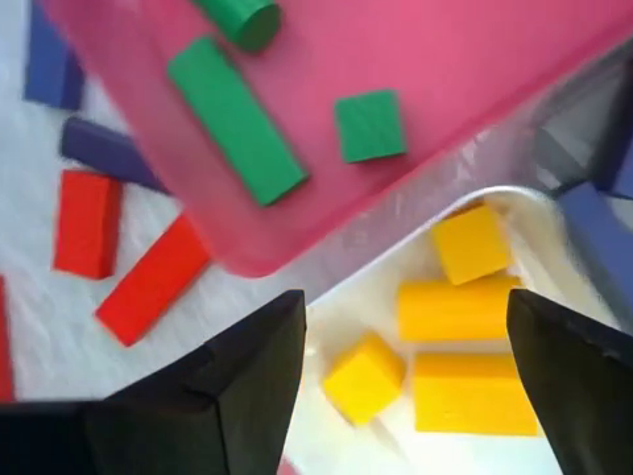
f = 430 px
Suppose someone mistakenly exchanged the positions of the red block near [91, 191] and the green block near [205, 77]. Would the green block near [205, 77] end up on the right or left of the red block near [91, 191] from this camera's view?
A. left
B. right
Answer: A.
To wedge a folded napkin into the gap between the red block near [91, 191] and the green block near [205, 77], which side of the green block near [205, 77] should it go against, from the camera's view: right or left?
A. right
B. left
Answer: B.
